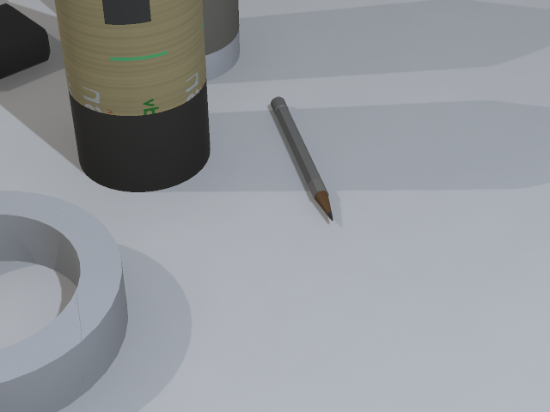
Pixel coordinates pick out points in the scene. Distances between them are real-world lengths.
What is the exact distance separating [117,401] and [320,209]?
13.0 cm

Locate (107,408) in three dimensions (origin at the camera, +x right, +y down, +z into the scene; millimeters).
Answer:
(-58, 70, 364)

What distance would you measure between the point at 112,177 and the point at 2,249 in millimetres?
61

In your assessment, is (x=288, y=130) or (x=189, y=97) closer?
(x=189, y=97)

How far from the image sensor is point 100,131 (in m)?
0.444

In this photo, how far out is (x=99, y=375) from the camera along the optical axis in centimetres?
37.4

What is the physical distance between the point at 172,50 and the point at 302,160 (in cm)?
8.1

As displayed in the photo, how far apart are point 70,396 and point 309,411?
83 mm

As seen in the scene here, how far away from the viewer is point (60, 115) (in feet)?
1.665

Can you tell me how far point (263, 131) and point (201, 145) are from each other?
0.041 meters

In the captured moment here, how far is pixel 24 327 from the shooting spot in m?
0.395

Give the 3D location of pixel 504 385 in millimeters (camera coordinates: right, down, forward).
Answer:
(81, 63, 371)

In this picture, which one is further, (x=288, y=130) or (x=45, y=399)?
(x=288, y=130)

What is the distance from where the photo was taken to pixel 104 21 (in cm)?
40.8

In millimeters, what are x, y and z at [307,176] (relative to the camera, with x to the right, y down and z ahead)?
(14, -13, 459)

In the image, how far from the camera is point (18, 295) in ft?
1.342

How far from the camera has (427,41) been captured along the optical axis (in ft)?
1.839

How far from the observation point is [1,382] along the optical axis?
0.342 metres

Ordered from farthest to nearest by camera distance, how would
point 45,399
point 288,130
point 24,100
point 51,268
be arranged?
point 24,100
point 288,130
point 51,268
point 45,399

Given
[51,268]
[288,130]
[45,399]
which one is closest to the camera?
[45,399]

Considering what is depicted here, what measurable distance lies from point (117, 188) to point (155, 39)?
7.6 cm

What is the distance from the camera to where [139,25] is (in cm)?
40.9

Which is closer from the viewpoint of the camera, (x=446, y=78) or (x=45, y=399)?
(x=45, y=399)
